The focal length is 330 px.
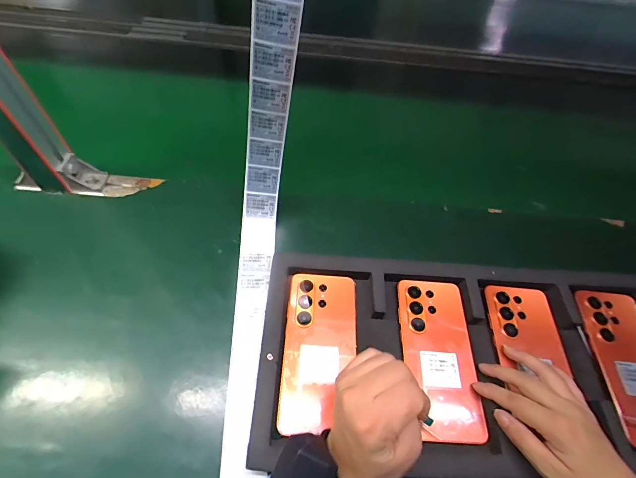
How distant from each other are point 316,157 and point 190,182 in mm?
794

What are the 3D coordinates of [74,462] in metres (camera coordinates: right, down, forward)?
(-0.223, 0.204, 0.304)

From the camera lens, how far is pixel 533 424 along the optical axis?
0.30 meters

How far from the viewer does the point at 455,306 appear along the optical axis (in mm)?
401

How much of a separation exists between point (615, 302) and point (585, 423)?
0.689ft

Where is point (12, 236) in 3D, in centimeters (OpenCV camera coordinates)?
(-38.8, -0.3, 42.2)

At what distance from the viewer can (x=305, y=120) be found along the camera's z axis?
115.5 centimetres

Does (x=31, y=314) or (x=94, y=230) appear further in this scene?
(x=94, y=230)

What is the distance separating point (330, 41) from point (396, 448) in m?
0.80

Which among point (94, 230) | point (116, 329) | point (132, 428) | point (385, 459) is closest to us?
point (385, 459)

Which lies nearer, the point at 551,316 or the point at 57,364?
the point at 57,364

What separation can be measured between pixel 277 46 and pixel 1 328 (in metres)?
0.43

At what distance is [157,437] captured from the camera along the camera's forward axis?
32.4 centimetres

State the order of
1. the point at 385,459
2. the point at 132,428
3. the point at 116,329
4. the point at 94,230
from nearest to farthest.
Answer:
the point at 385,459
the point at 132,428
the point at 116,329
the point at 94,230

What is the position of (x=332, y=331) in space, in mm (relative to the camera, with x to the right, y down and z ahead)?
(16, 104, 374)

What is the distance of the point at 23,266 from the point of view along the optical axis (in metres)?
0.41

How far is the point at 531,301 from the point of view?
409 mm

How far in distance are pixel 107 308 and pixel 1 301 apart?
0.400 ft

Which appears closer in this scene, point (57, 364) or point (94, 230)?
point (57, 364)

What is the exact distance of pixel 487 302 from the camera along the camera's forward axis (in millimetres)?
409

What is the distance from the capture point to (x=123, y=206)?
470 mm

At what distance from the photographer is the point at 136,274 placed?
41.3 cm

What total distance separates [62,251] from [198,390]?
0.25 meters
